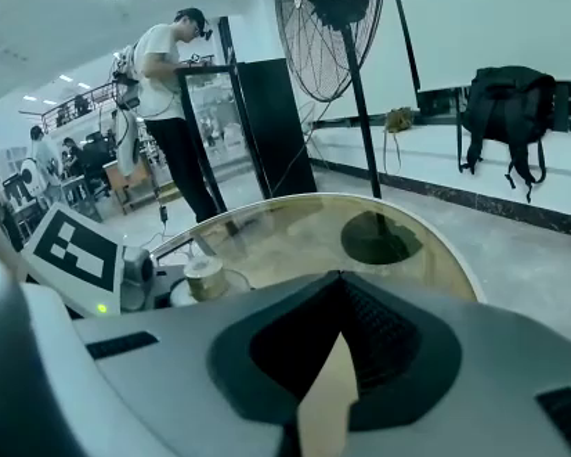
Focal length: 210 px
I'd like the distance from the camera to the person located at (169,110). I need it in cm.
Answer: 108.4 cm
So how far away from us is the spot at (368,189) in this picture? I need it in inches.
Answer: 56.6 in
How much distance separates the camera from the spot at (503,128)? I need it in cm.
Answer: 45.6 cm
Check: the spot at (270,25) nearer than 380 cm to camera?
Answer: Yes
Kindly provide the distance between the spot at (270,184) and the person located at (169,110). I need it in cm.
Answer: 82.2 cm
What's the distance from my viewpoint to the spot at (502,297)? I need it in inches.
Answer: 18.1 in
